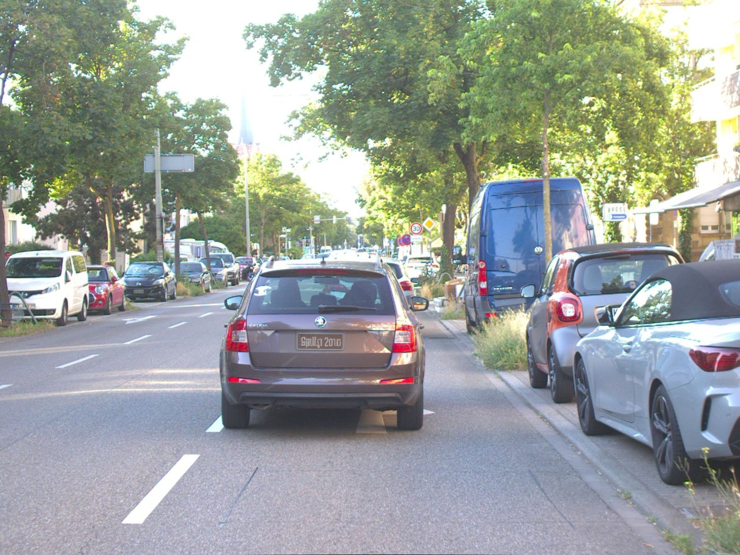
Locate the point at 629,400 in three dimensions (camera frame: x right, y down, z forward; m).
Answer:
(1.91, 0.90, 11.65)

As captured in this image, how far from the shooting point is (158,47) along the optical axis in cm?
4773

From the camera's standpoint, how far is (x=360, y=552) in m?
8.29

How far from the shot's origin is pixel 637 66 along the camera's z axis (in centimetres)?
2093

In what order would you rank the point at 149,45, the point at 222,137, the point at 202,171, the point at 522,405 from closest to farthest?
the point at 522,405, the point at 149,45, the point at 202,171, the point at 222,137

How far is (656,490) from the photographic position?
10209 mm

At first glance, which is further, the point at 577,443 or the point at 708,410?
the point at 577,443

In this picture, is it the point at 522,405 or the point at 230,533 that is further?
the point at 522,405

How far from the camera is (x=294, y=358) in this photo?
12389 mm

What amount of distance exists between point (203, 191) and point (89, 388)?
4764 centimetres

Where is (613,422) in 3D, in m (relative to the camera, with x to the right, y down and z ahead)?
(1.90, 1.13, 12.40)

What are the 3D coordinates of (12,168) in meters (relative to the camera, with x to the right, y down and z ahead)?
(-7.98, -2.42, 35.34)

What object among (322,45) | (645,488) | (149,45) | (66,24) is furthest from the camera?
(149,45)

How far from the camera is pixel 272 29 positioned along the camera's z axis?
126 ft

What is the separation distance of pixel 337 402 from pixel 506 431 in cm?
220

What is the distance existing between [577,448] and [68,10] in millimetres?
26681

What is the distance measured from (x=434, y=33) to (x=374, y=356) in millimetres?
25316

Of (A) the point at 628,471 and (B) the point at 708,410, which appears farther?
(A) the point at 628,471

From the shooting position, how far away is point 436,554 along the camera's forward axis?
26.7 ft

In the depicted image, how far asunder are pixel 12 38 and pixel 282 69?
786cm

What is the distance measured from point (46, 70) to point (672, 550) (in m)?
29.9

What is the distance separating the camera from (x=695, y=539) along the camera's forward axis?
846 cm

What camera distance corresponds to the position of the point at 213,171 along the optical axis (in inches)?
2612
